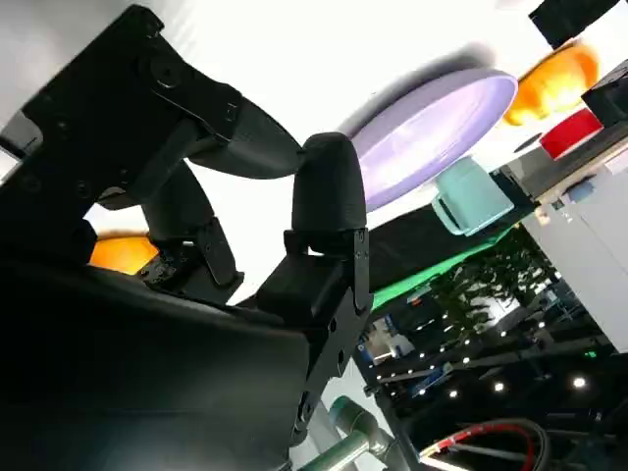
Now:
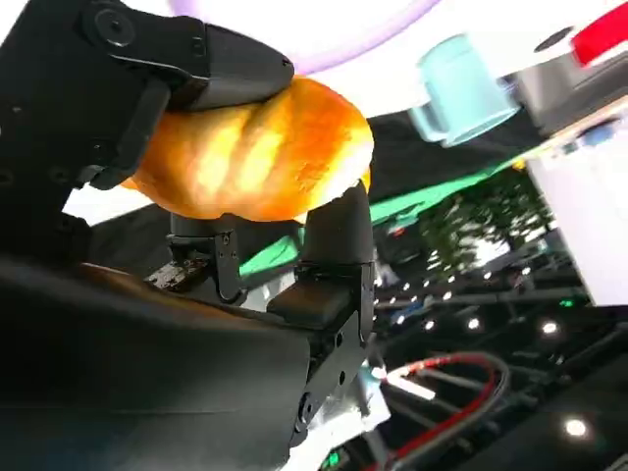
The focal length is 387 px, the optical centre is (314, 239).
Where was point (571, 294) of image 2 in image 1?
[593, 344]
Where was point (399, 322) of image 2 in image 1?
[421, 393]
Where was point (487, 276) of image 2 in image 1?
[503, 334]
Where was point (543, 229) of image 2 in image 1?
[548, 280]
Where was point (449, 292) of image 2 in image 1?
[468, 357]
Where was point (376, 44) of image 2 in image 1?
[416, 182]
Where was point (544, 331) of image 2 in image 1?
[574, 387]
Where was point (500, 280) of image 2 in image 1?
[518, 337]
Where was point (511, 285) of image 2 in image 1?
[530, 341]
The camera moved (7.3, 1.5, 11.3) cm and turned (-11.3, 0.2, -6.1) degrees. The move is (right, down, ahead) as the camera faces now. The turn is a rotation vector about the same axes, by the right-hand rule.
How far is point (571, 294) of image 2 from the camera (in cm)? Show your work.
Match in image 1: (593, 344)
Lens distortion: small
Without the rotation = (593, 344) rotated by (11.3, -0.2, 6.1) degrees = (572, 293)
Parallax in x = 572 - 571 = 1 px, too small to triangulate
Depth ≈ 377.4 cm
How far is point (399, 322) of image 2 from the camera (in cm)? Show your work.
Match in image 1: (421, 393)
Lens distortion: small
Without the rotation = (421, 393) rotated by (11.3, -0.2, 6.1) degrees = (401, 320)
Parallax in x = 401 - 399 = 2 px, too small to triangulate
Depth ≈ 465.9 cm
